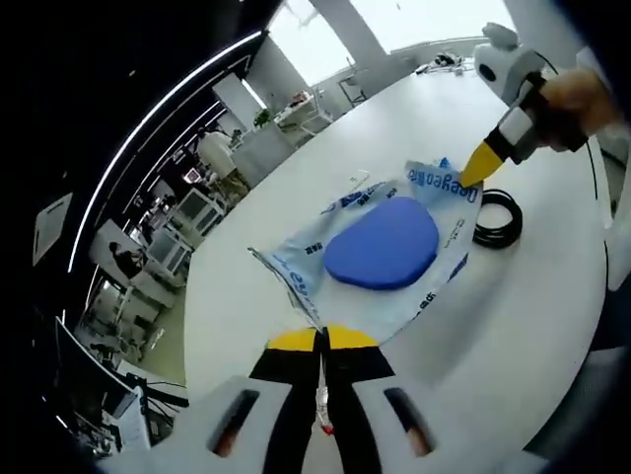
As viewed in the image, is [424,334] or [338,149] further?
[338,149]

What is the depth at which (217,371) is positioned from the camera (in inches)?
13.49

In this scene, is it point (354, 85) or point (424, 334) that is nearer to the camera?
point (424, 334)

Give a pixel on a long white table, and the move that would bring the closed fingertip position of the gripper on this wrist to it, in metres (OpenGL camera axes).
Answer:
[237,306], offset (-0.203, -0.123, -0.327)

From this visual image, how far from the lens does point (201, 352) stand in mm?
411

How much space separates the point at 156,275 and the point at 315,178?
11.575ft

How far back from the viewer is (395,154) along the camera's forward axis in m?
0.493

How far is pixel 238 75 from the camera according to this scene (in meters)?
4.397

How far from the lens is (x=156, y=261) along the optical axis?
2122 millimetres

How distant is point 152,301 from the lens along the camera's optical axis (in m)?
2.808

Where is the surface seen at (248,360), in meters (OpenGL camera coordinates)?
(-0.139, -0.240, -0.325)

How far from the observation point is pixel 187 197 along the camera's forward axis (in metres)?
2.114

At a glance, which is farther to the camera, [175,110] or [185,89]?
[175,110]

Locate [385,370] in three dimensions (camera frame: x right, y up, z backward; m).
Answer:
(0.023, -0.049, -0.061)

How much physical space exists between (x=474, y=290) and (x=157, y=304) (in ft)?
14.708

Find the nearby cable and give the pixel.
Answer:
[498,218]

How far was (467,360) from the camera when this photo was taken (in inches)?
6.24

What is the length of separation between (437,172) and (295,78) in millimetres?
4858

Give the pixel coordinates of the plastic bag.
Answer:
(381, 253)

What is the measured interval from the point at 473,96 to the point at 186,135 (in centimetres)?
627.9
